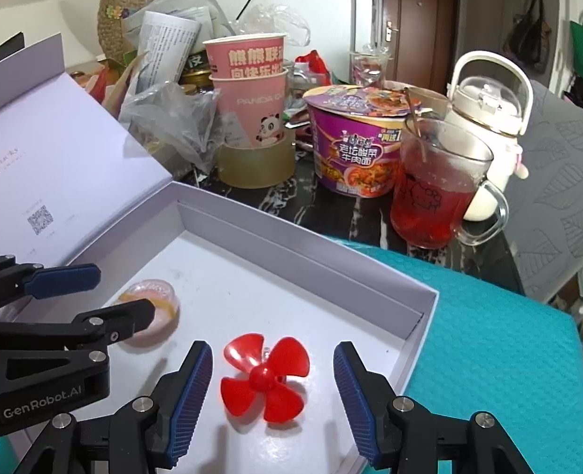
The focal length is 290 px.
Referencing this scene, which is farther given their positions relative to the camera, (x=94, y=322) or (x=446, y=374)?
(x=446, y=374)

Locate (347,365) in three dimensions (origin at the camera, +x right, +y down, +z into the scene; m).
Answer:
(0.020, 0.045, 0.094)

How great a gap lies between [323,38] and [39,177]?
0.762 metres

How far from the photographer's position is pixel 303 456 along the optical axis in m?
0.128

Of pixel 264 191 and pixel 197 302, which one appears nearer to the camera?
pixel 197 302

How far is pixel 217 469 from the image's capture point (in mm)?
120

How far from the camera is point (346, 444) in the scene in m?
0.132

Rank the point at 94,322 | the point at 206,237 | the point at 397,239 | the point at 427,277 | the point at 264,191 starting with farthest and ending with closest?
the point at 264,191 > the point at 397,239 > the point at 206,237 > the point at 427,277 > the point at 94,322

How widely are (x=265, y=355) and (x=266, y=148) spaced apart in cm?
24.1

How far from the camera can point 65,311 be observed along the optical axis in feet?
0.542

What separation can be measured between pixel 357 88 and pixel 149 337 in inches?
14.25

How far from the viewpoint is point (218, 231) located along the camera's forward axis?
0.764 feet

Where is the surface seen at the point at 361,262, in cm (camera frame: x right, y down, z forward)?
(4.2, 1.5, 16.8)

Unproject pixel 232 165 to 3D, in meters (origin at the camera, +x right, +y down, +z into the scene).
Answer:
(-0.068, -0.084, 0.327)

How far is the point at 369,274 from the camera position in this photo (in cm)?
16.9

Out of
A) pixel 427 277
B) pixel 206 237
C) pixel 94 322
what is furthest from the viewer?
pixel 206 237

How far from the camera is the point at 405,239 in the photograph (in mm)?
273

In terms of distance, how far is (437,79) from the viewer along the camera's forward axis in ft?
9.300

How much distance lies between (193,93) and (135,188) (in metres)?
0.203

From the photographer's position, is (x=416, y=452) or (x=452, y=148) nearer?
(x=416, y=452)

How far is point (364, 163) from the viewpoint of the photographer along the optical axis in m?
0.292

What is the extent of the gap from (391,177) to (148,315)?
283 mm

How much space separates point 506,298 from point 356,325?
14.4 centimetres
